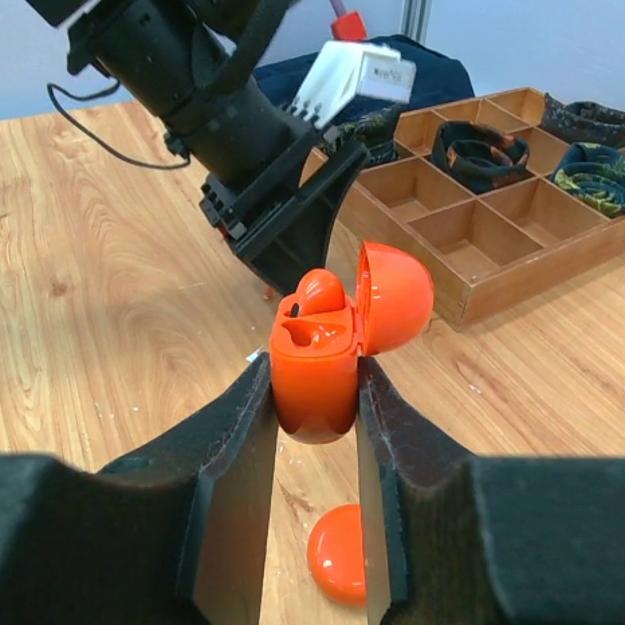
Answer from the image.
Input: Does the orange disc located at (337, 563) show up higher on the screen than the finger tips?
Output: no
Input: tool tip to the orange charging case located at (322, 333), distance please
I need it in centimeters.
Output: about 2.7 cm
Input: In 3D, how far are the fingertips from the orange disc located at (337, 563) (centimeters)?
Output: about 15.5 cm
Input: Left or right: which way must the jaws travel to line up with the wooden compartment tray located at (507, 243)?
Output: right
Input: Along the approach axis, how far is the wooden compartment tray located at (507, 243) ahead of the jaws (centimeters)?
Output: about 24.8 cm
